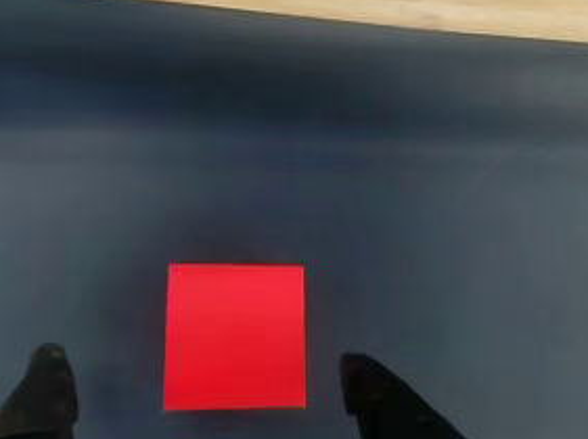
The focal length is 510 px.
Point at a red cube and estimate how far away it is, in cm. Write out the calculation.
Location: (237, 337)
Edge pixels: (235, 264), (235, 408)
Size in pixels = 408 - 264 = 144 px
True size: about 3.0 cm
Depth = focal length * true size / size in pixels = 510 * 3.0 / 144 = 10.6 cm
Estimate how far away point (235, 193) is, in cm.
14.8
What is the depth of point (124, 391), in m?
0.13
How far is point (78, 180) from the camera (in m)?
0.14
